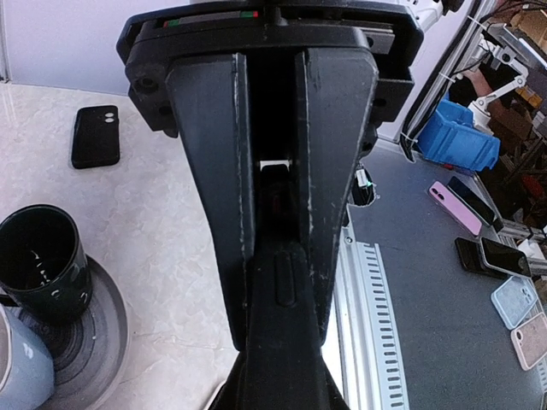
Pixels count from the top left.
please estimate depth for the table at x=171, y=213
37 centimetres

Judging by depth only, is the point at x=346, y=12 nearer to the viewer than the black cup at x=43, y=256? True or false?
true

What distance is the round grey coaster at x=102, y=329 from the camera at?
24 centimetres

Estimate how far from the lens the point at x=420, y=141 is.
67 centimetres

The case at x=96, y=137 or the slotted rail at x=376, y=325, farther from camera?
the case

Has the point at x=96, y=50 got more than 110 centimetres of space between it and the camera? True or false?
false

